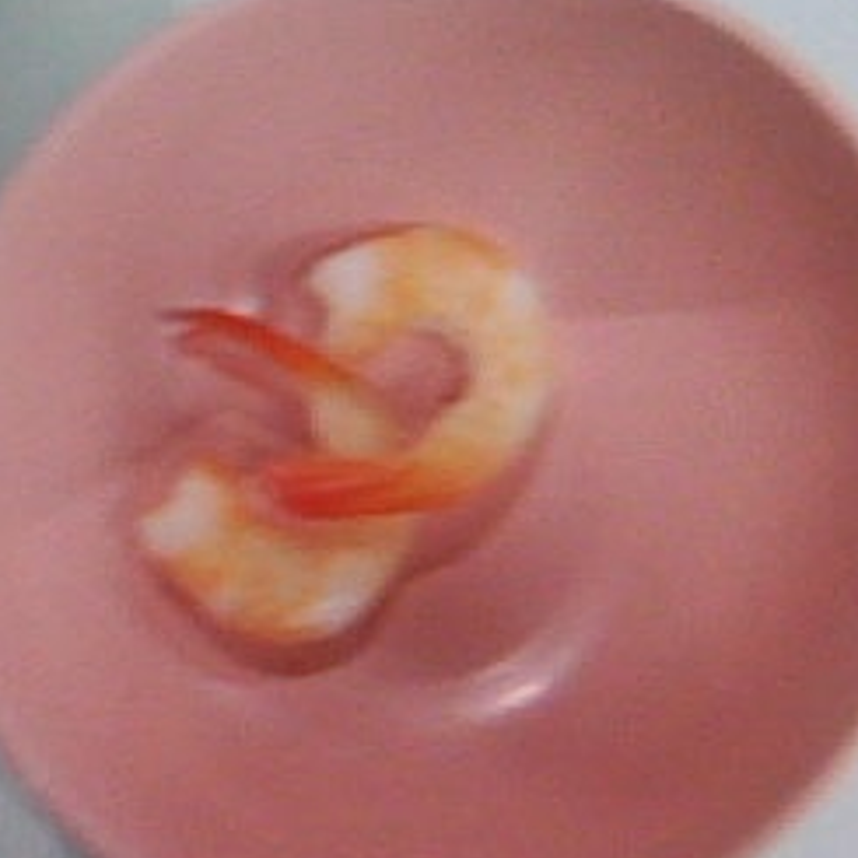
Based on the photo, is the pink bowl seen at (597, 702) too wide to grip with fingers that open to 200 mm? Answer yes or no.
No.

In the picture, is the shrimp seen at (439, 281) further left or further right than the pink bowl seen at (597, 702)?
Left.

For reaching the shrimp, does the pink bowl seen at (597, 702) go up or down in the picture?
Up.

